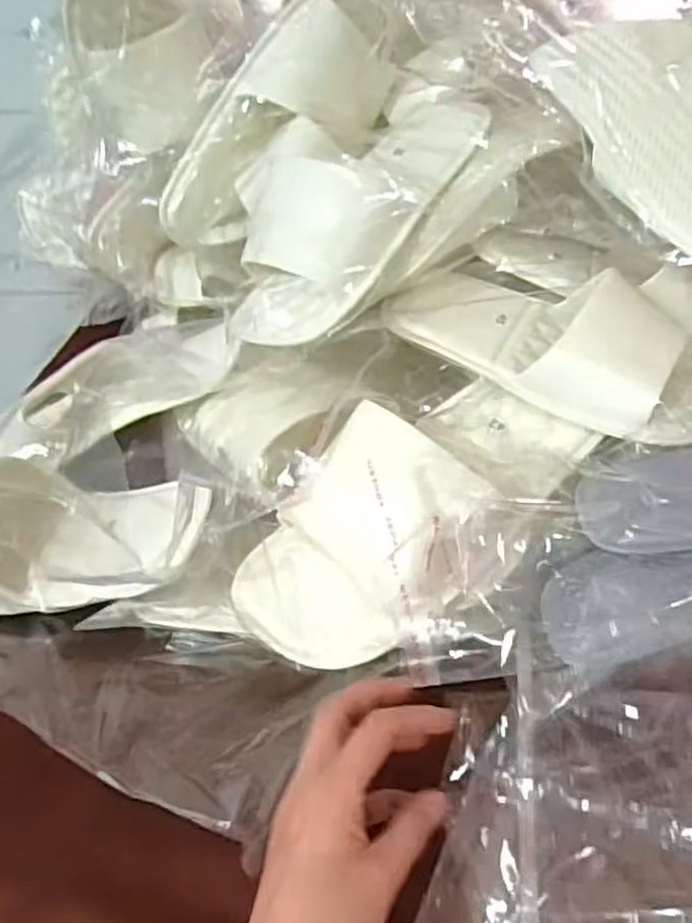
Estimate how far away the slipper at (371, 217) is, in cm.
46.2
